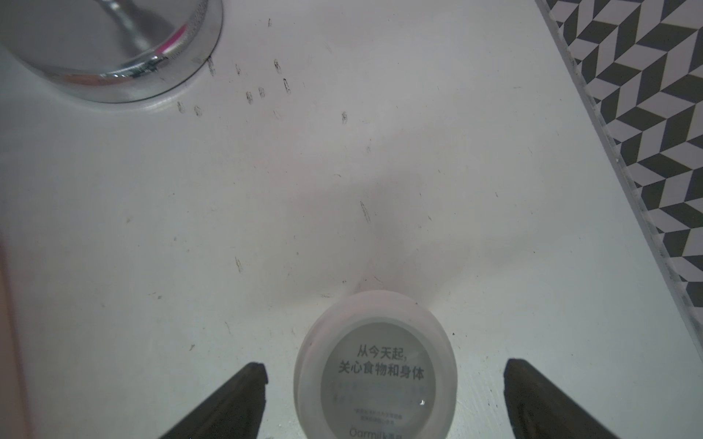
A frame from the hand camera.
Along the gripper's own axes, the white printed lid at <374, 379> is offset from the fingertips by 0.001 m left, 0.017 m down and 0.008 m forward.
